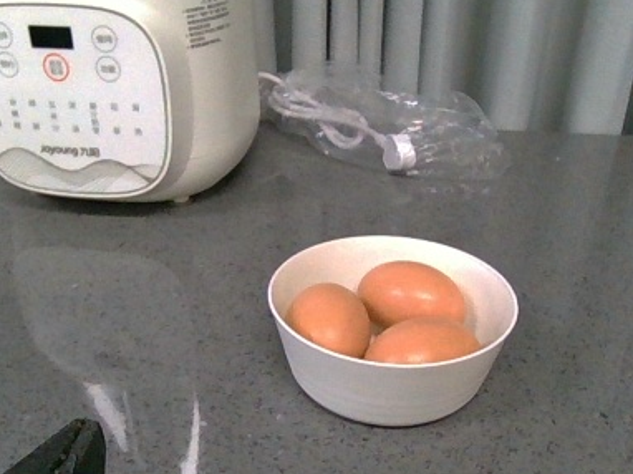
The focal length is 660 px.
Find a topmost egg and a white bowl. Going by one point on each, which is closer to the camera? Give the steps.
Topmost egg: pixel (398, 290), depth ≈ 33.3 cm
White bowl: pixel (373, 393), depth ≈ 28.2 cm
Depths: 28.2 < 33.3
Closer to the camera: white bowl
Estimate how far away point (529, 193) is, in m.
0.55
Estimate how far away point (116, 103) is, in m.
0.44
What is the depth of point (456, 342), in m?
0.29
